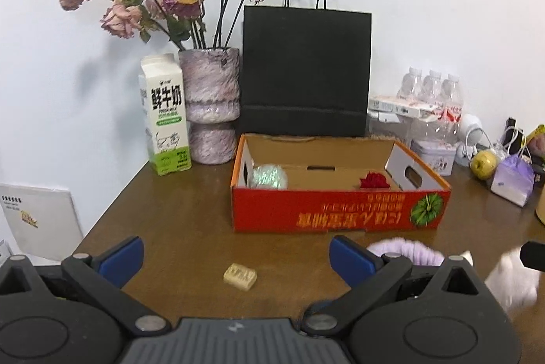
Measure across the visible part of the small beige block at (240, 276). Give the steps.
Physical size ~ 3.5 cm
Edge pixels: (226, 269), (254, 283)
Size in pixels = sqrt((254 - 226)**2 + (283 - 269)**2) = 31 px
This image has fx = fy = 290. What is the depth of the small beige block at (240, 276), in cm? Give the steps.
Depth = focal length * physical size / size in pixels = 290 * 3.5 / 31 = 32.7 cm
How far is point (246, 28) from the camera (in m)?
0.507
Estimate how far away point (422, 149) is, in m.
0.537
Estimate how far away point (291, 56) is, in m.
0.519
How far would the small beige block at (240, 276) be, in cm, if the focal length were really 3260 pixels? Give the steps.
Depth = focal length * physical size / size in pixels = 3260 * 3.5 / 31 = 368.1 cm
